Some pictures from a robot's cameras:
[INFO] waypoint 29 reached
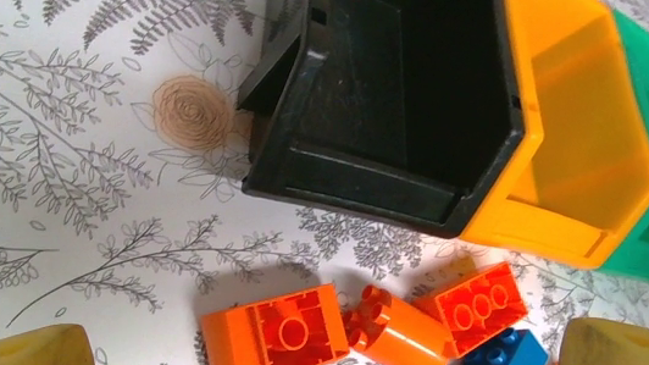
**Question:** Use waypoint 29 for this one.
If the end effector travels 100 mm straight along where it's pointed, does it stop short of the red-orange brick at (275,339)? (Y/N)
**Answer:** N

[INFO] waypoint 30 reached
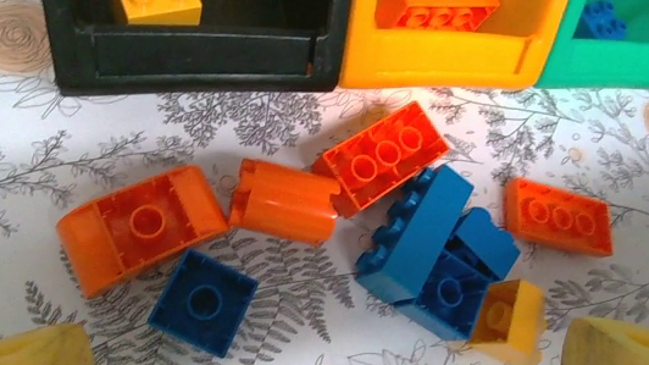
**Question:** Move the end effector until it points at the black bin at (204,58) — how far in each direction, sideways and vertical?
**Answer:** 50 mm left, then 26 mm up

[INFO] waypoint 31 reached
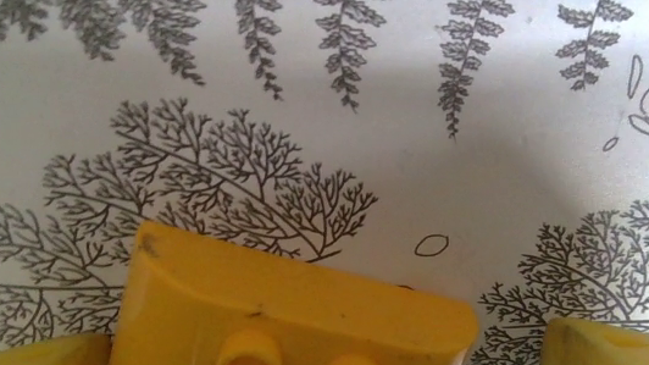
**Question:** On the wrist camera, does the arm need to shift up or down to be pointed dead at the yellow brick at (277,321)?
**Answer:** up

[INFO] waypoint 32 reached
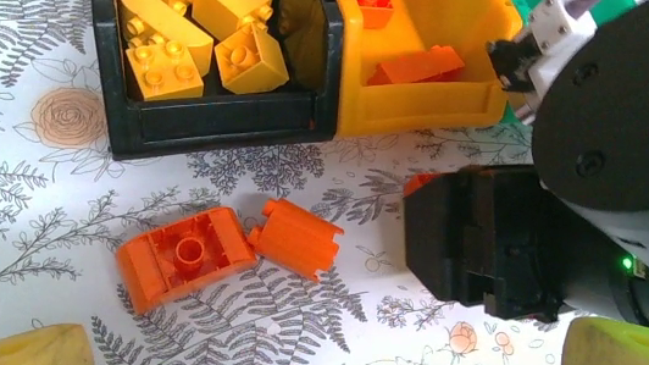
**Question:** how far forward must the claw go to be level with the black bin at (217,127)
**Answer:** around 161 mm

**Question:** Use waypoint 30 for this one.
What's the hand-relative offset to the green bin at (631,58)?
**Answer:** 188 mm right, then 7 mm up, then 218 mm forward

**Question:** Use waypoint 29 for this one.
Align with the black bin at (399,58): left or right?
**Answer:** right

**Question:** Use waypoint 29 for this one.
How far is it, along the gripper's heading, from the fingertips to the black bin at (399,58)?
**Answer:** around 247 mm

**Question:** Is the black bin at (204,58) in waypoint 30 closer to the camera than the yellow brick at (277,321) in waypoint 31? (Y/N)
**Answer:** N

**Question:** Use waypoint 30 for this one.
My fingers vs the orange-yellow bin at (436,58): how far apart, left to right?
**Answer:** 57 mm right

